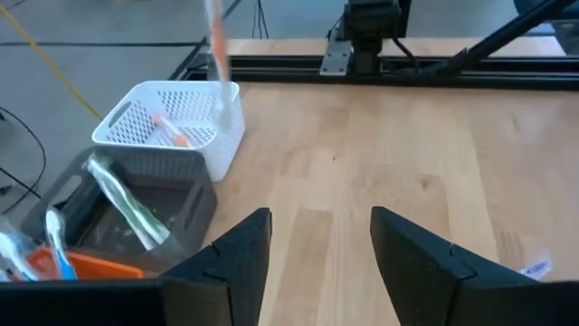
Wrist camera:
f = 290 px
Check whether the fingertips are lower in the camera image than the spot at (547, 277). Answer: no
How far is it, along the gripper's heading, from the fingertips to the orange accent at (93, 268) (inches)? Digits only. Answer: 6.4
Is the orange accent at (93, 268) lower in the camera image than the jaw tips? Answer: yes
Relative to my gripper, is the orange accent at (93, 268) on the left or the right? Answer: left
